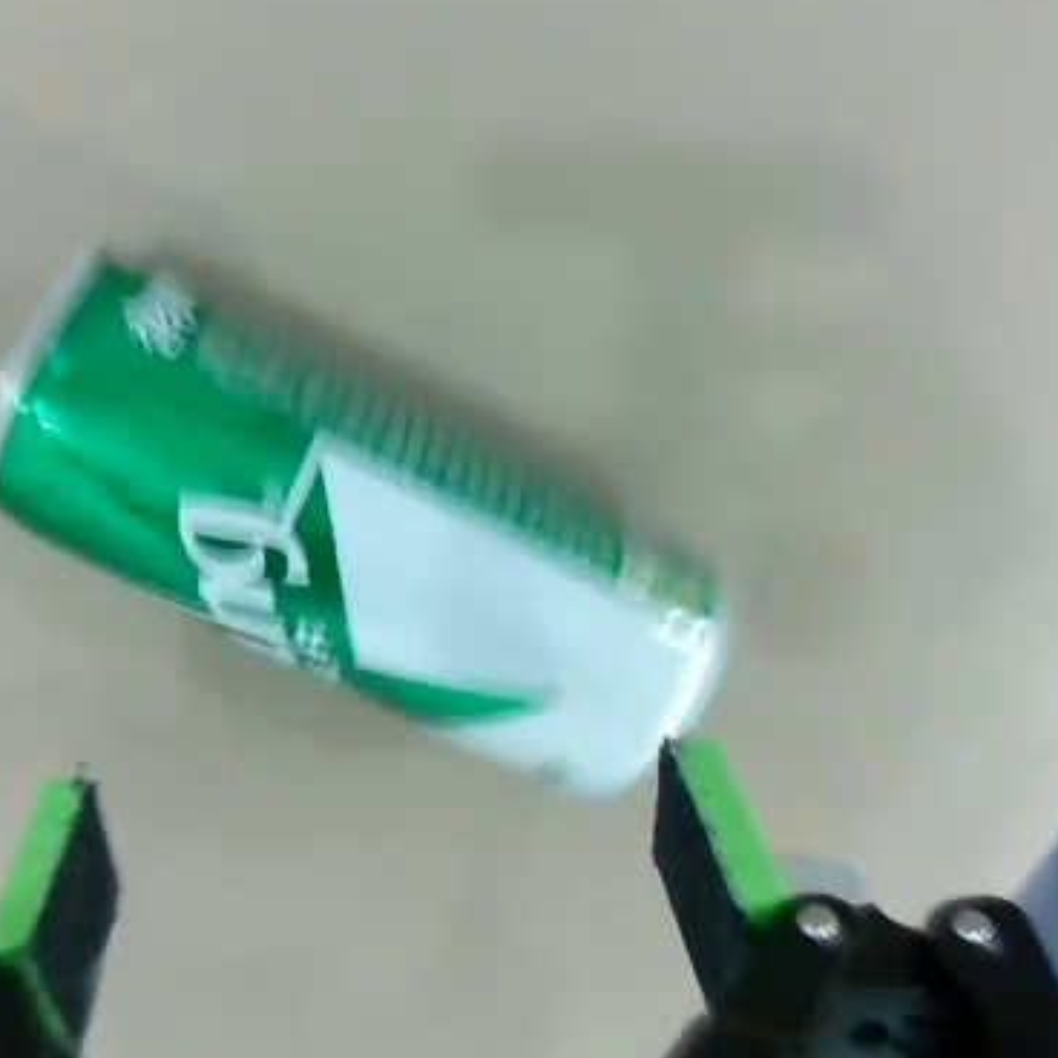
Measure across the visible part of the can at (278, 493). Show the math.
Real size: about 13.4 cm
Endpoints: (16, 353), (696, 716)
Size in pixels = sqrt((696 - 16)^2 + (716 - 353)^2) = 771 px
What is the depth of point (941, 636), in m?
0.234
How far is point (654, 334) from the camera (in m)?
0.212
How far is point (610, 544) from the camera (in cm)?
18.1
